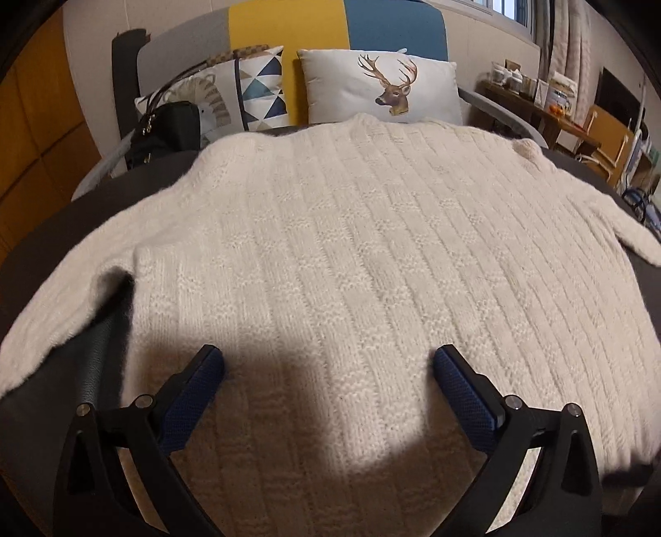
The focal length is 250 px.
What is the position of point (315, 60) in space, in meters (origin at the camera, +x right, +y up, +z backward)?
(-0.031, 0.622, -0.538)

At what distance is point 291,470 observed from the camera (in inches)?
3.21

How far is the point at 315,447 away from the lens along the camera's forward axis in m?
0.09

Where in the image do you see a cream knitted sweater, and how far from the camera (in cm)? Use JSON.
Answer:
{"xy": [338, 247], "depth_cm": 14.5}

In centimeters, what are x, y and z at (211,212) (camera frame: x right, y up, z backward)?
(-8.2, 4.5, -16.4)

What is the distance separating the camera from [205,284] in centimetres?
12.7

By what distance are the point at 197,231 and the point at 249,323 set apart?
7.9 centimetres

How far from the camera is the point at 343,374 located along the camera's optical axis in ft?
0.34

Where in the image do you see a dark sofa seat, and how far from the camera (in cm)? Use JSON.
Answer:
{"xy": [136, 181], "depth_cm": 27.1}

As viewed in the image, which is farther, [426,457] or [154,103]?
[154,103]

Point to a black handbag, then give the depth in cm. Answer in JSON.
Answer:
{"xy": [165, 131], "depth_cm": 49.0}

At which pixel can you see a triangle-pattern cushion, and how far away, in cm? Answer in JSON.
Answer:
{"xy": [247, 90], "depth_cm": 53.8}

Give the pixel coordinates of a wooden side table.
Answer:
[529,106]

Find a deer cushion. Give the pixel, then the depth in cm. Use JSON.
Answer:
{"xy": [384, 87], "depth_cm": 56.2}

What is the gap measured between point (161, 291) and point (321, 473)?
11.8cm

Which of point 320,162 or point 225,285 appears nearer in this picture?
point 225,285

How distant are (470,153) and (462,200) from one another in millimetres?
106

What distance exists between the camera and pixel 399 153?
21.4 centimetres

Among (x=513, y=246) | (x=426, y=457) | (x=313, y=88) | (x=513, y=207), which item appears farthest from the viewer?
(x=313, y=88)

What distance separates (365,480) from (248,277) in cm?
11.5

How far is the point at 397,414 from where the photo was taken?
0.09 metres

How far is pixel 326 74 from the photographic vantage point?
21.79 inches

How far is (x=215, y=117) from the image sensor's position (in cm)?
57.2
